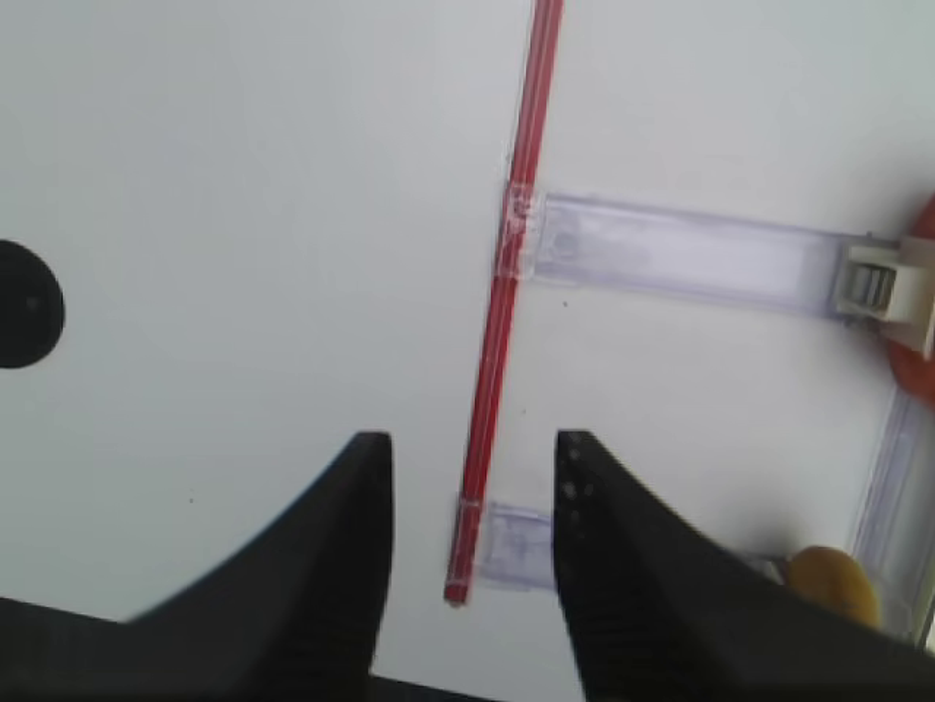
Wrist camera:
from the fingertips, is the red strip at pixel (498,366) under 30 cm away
Yep

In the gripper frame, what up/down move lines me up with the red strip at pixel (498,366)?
6.1 cm down

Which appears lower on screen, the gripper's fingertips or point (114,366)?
The gripper's fingertips

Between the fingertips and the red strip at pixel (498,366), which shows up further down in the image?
The fingertips

